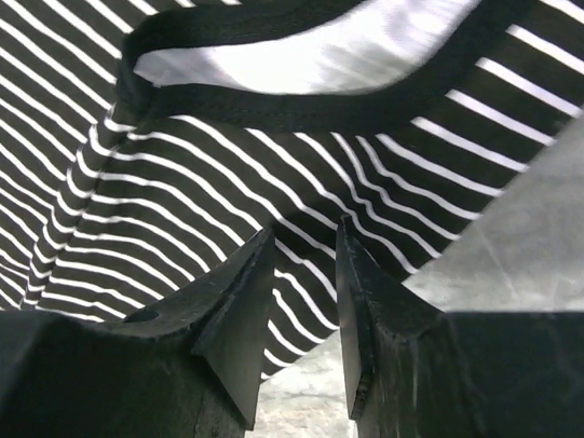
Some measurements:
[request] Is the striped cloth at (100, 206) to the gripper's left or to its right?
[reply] left
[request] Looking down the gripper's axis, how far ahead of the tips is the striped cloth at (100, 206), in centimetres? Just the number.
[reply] 1.9
